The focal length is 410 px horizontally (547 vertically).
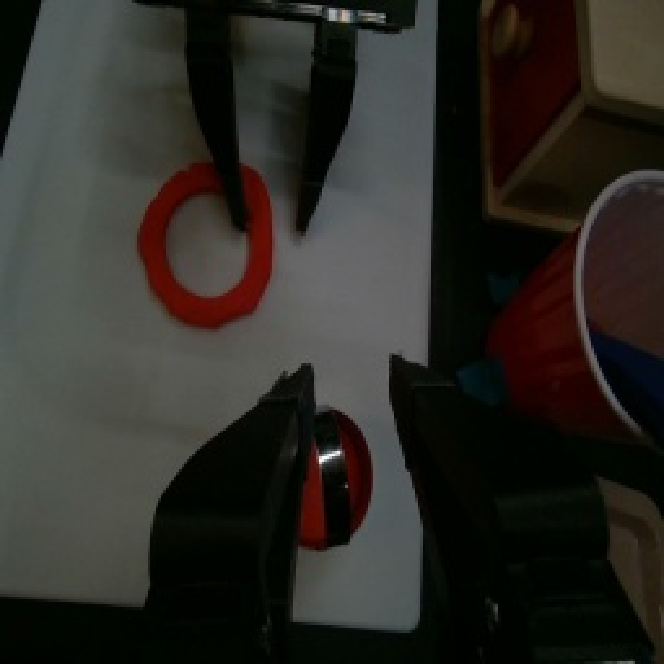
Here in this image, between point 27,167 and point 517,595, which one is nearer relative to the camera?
point 517,595

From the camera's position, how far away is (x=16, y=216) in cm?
22.8

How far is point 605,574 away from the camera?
0.07 meters

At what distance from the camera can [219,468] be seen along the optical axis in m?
0.08

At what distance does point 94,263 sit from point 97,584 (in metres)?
0.13

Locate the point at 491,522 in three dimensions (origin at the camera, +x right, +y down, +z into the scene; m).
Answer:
(0.029, 0.026, 0.073)

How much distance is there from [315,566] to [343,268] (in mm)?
128

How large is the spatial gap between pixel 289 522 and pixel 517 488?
61mm

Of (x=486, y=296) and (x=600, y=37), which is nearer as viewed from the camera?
(x=600, y=37)

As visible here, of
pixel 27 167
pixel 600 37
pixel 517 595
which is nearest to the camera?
pixel 517 595

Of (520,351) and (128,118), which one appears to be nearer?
(520,351)

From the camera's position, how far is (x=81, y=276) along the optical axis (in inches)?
8.91

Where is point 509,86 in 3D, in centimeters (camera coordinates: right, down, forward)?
(11.7, -12.0, 26.1)

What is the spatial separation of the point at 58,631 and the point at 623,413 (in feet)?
0.85

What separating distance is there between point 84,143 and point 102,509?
6.32 inches

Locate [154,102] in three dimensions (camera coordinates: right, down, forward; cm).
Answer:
(-11.1, -10.9, 25.4)

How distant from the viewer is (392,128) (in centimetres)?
27.6

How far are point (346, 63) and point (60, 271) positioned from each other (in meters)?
0.18

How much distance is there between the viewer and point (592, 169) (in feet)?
0.76

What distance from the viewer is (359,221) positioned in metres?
0.26

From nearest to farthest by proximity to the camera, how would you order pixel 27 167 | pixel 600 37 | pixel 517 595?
pixel 517 595
pixel 600 37
pixel 27 167

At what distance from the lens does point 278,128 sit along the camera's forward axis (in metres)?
0.26

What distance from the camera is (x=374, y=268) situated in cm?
25.3
